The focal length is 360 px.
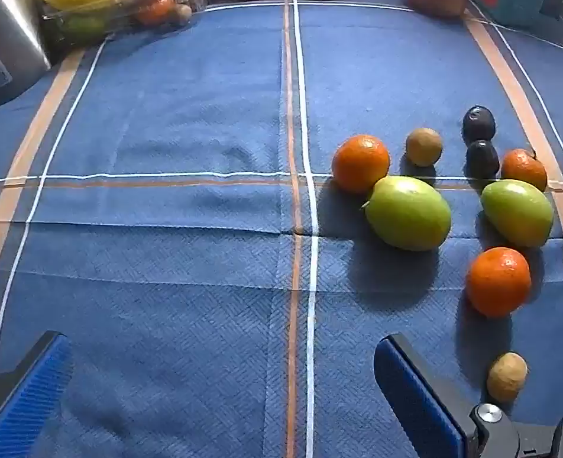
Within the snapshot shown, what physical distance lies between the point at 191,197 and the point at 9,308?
150mm

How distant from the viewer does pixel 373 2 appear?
33.9 centimetres

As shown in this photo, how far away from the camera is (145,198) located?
0.746ft

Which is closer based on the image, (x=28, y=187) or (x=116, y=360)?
(x=116, y=360)

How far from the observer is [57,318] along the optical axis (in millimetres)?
188

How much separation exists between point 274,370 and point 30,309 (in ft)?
0.528

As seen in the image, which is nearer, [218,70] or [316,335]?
[316,335]

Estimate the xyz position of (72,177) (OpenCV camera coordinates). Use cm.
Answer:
(-15.6, -4.0, 23.8)

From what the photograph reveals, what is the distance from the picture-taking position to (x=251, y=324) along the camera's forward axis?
0.190m

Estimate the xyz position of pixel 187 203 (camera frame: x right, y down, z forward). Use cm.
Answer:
(-6.0, -1.6, 22.5)

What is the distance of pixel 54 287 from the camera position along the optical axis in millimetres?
198

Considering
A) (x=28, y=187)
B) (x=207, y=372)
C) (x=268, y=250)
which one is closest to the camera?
(x=207, y=372)

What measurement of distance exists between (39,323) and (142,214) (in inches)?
3.93

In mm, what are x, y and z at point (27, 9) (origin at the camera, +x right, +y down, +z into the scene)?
(-254, -236, 258)

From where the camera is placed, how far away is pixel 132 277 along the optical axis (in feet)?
0.662

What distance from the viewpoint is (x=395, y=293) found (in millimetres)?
197

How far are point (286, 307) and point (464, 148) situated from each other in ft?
0.582

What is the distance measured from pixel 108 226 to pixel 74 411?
0.121 m

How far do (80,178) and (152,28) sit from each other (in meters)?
0.196

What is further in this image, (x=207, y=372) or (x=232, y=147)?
(x=232, y=147)

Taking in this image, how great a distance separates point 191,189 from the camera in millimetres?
230

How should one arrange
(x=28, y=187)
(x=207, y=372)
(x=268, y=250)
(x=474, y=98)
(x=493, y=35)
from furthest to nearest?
(x=493, y=35), (x=474, y=98), (x=28, y=187), (x=268, y=250), (x=207, y=372)

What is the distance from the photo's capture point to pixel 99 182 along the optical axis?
235mm
